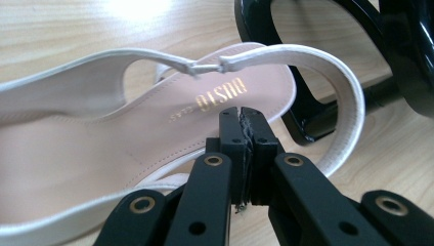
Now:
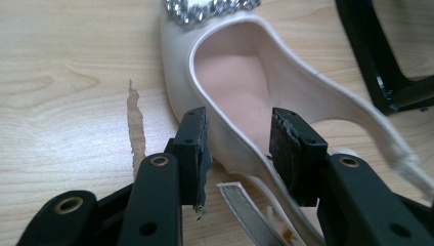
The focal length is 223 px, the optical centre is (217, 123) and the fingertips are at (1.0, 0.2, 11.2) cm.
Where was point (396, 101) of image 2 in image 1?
[310, 132]
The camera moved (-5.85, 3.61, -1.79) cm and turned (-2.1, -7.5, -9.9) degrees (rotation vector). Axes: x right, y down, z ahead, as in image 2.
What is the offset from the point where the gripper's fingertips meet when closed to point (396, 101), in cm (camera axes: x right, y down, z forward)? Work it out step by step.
In image 1: (310, 132)
Lens distortion: small
With the camera's turn undone = (310, 132) rotated by (2.1, 7.5, 9.9) degrees = (344, 144)
Disparity in x = 344 - 396 = -52 px
Pixels from centre = 344 - 217 = 127 px
Depth = (focal length * move right - pixels from centre * move ahead) / disparity = (223 * (-5.85) - 127 * (-1.79)) / (-52) = (-1304.55 - (-227.33)) / (-52) = -1077.22 / (-52) = 20.7 cm
Right of the camera: about 16.9 cm
Down from the camera: about -2.0 cm
From the fingertips = (right, down, depth) - fingertips = (16.9, -2.0, 20.7) - (1.0, 0.2, 11.2) = (15.9, -2.2, 9.5) cm
If I closed now, would that point be between the fingertips? no
